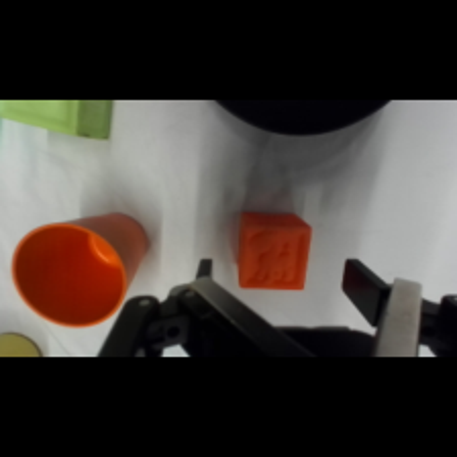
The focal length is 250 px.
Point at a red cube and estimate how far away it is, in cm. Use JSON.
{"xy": [274, 249], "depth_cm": 18.8}
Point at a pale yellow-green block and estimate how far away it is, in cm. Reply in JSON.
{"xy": [84, 117], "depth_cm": 17.8}
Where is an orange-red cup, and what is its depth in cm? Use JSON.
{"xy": [74, 270], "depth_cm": 21.8}
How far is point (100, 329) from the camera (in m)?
0.267
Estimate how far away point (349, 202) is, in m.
0.234
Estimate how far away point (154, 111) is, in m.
0.214
